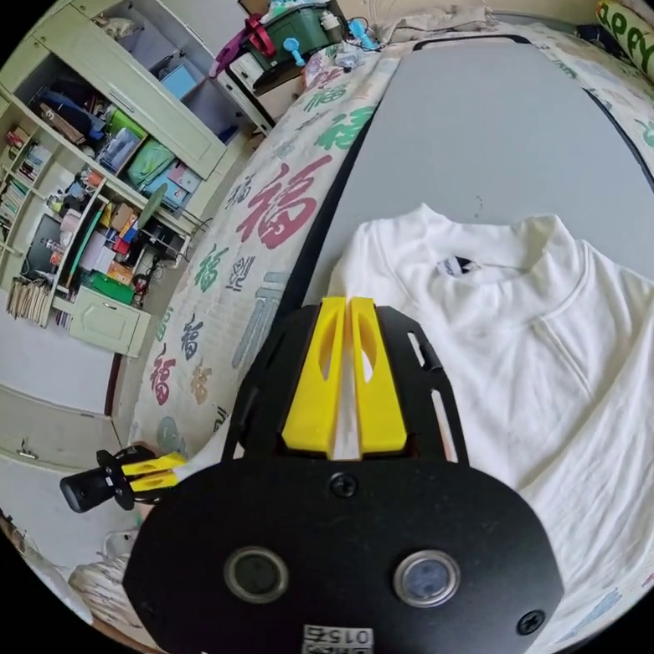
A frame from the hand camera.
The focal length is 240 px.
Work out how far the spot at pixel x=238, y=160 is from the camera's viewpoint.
It's about 3.061 metres away.
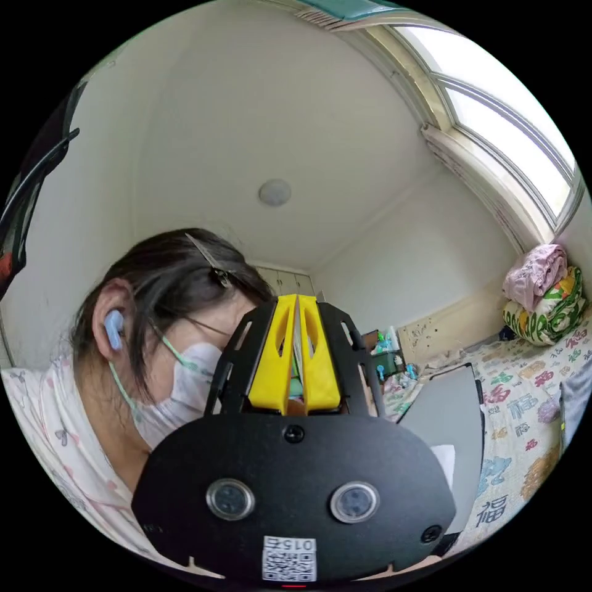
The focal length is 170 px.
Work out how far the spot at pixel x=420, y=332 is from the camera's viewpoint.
It's about 3.390 metres away.
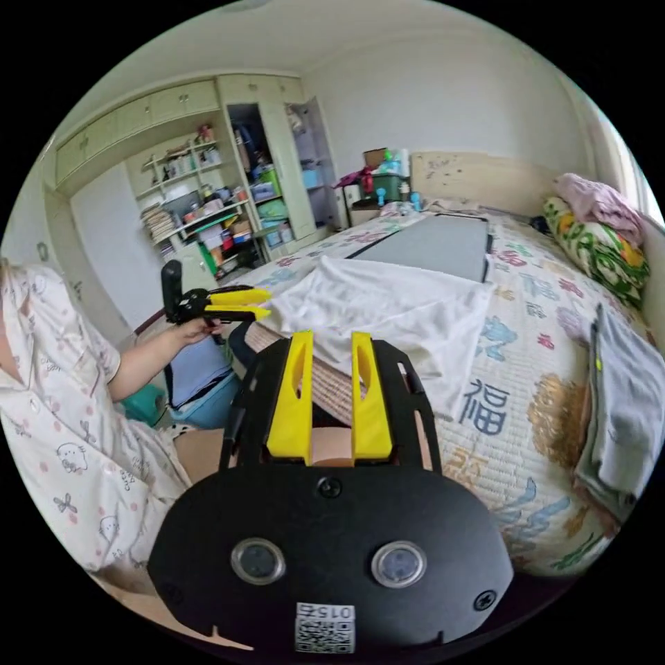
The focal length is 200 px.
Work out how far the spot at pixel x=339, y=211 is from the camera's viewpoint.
It's about 3.615 metres away.
